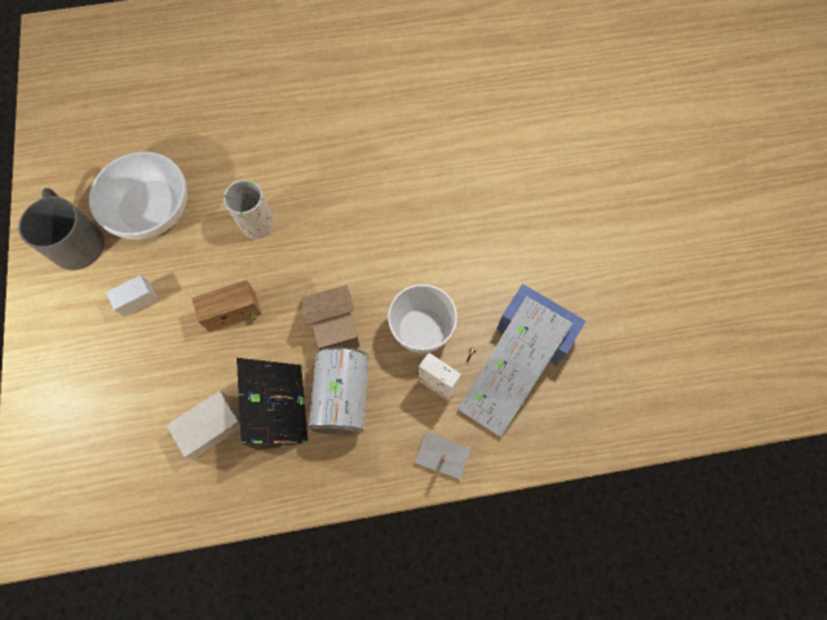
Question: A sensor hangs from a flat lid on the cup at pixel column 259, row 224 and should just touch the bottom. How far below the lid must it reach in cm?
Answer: About 8.4 centimetres.

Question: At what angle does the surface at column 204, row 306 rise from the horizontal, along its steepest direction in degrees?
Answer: About 0°.

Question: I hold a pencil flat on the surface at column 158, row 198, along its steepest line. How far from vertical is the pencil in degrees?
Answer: About 90°.

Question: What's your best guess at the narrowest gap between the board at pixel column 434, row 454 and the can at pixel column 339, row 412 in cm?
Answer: About 8.2 centimetres.

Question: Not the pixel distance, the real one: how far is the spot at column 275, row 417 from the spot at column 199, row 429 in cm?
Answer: About 10.5 centimetres.

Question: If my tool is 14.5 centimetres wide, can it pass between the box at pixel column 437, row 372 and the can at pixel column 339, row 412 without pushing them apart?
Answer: Nope.

